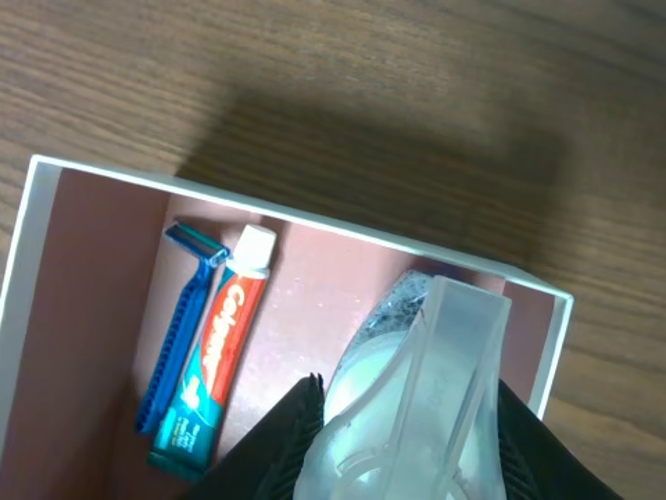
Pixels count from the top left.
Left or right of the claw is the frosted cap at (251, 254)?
left
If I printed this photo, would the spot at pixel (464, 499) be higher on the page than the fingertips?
no
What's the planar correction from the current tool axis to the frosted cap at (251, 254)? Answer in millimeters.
left by 74 millimetres, down by 24 millimetres
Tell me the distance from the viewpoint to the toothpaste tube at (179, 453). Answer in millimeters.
239 millimetres
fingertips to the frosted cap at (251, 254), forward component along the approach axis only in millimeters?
129 millimetres
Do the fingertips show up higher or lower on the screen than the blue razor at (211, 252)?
lower
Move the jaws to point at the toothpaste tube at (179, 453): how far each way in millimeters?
left by 118 millimetres, down by 128 millimetres
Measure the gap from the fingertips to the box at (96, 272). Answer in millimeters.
164 millimetres
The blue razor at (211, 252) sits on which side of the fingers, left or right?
left
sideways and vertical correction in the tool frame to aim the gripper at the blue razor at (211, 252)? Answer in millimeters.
left by 93 millimetres, down by 23 millimetres
